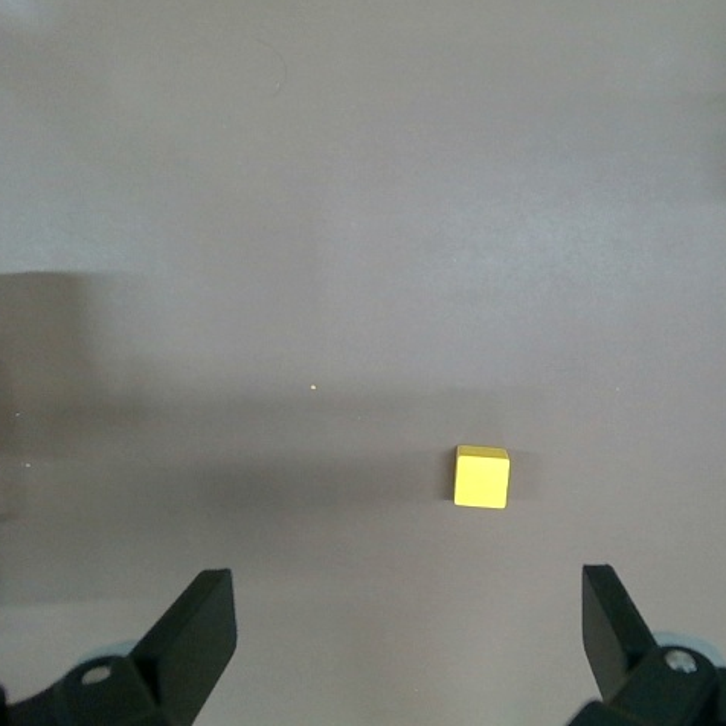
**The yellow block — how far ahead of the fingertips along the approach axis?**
387 millimetres.

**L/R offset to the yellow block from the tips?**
Right: 46 millimetres.

